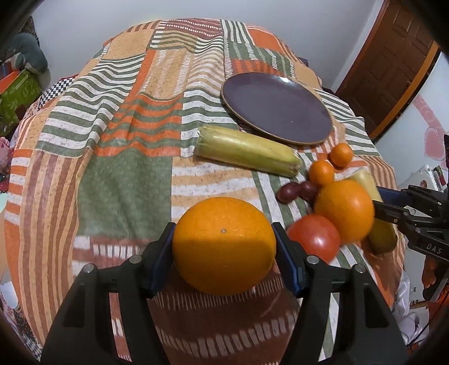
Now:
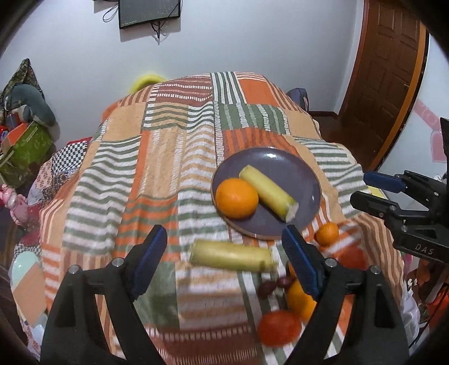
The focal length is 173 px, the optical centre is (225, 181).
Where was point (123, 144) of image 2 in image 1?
[125, 61]
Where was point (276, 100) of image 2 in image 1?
[283, 51]
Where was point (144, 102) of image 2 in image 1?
[152, 29]
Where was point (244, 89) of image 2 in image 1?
[252, 35]
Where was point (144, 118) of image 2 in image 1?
[151, 41]
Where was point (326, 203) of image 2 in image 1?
[335, 132]
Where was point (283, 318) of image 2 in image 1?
[323, 223]
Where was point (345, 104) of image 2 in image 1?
[343, 85]
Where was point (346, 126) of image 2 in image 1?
hidden
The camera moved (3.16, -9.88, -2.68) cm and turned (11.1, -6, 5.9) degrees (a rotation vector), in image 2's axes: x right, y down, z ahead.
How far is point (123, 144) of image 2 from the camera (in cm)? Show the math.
Same point in image 1: (125, 61)
Lens distortion: too large to triangulate
Depth ≈ 36.4 cm
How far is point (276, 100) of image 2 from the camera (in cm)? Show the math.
Same point in image 1: (283, 51)
Lens distortion: too large to triangulate
Depth ≈ 52.9 cm
